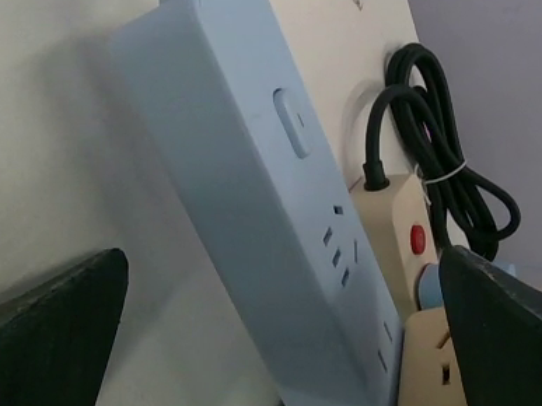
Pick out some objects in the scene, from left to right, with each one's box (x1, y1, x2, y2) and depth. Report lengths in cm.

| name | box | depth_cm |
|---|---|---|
| beige power strip | [350, 175, 438, 319] | 25.6 |
| black coiled cable | [364, 43, 521, 260] | 32.8 |

